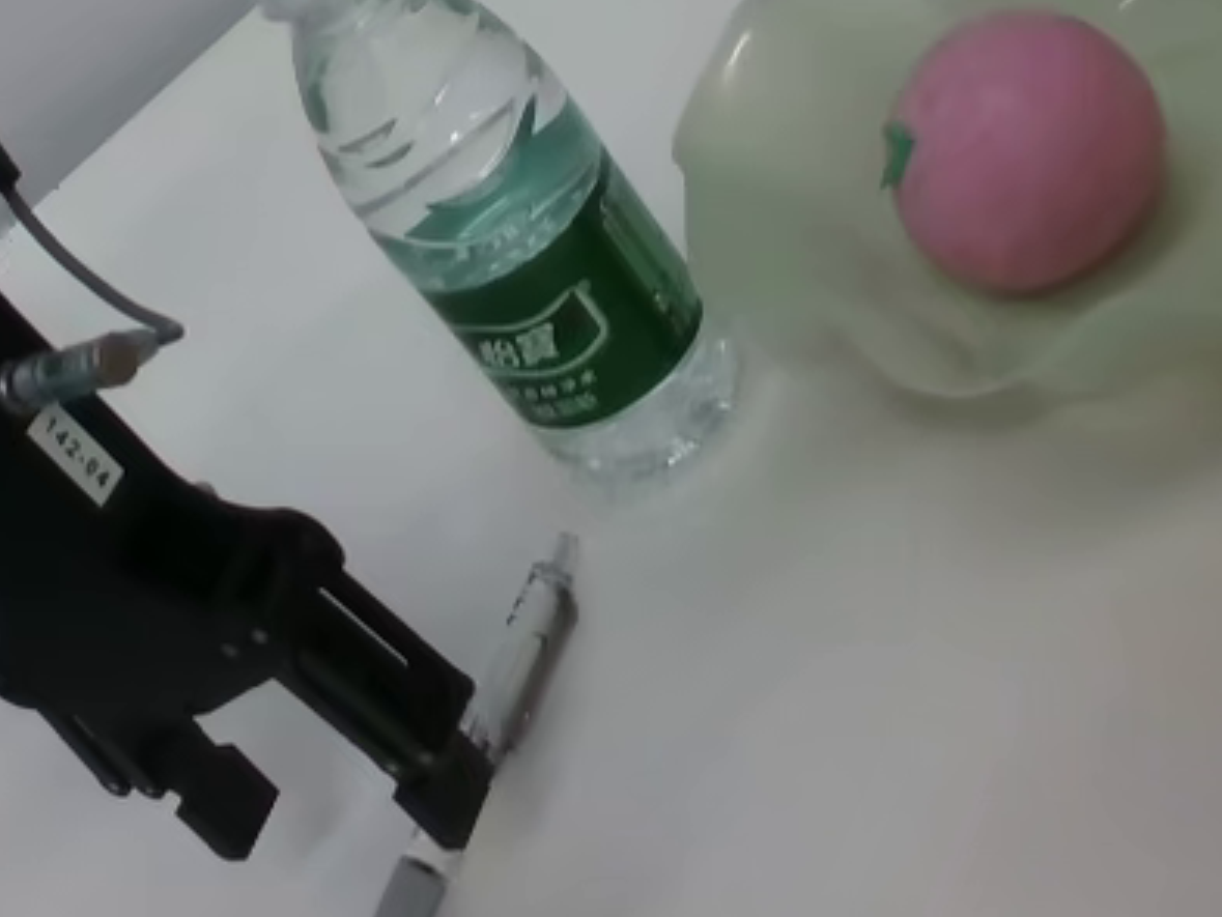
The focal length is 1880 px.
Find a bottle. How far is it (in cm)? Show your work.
Pixel: (502, 240)
Edge pixels: (380, 245), (574, 99)
Size in the image = √((574 - 380)² + (245 - 99)²) = 243 px
True size ≈ 5.8 cm
Distance from the camera = focal length · true size / size in the image = 1880 · 5.8 / 243 = 44.9 cm
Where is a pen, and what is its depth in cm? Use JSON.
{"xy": [527, 629], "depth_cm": 46.5}
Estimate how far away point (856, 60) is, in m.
0.512
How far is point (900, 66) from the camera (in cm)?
51.3
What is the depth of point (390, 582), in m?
0.523
